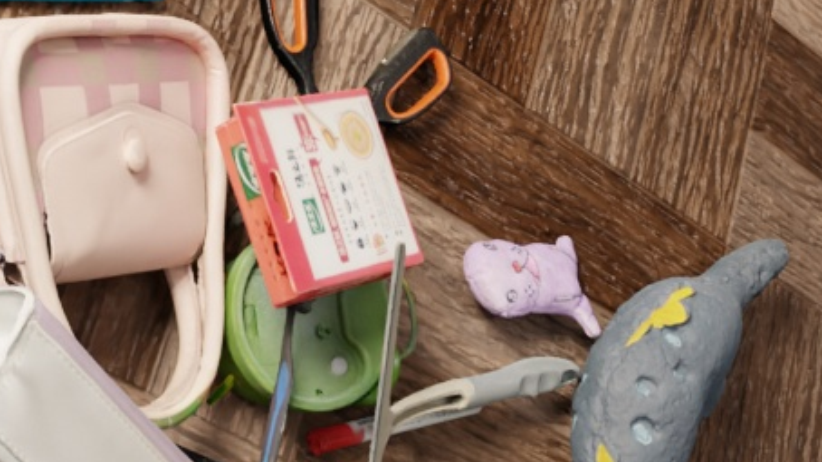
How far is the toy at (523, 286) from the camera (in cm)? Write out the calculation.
Opposite edges: (466, 250), (600, 333)
Physical size parallel to the image plane ≈ 11.1 cm
Apparent size = √((600 - 466)² + (333 - 250)²) = 158 px
Focal length ≈ 1660 px
Depth = focal length × physical size / apparent size = 1660 × 11.1 / 158 = 116.6 cm
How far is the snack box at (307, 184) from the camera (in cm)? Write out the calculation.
Opposite edges: (285, 97), (349, 288)
Physical size parallel to the image plane ≈ 11.8 cm
Apparent size = √((349 - 285)² + (288 - 97)²) = 201 px
Depth = focal length × physical size / apparent size = 1660 × 11.8 / 201 = 97.5 cm
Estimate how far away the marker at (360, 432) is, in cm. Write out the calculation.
Opposite edges: (309, 452), (477, 408)
Physical size parallel to the image plane ≈ 11.5 cm
Apparent size = √((477 - 309)² + (452 - 408)²) = 174 px
Depth = focal length × physical size / apparent size = 1660 × 11.5 / 174 = 109.7 cm
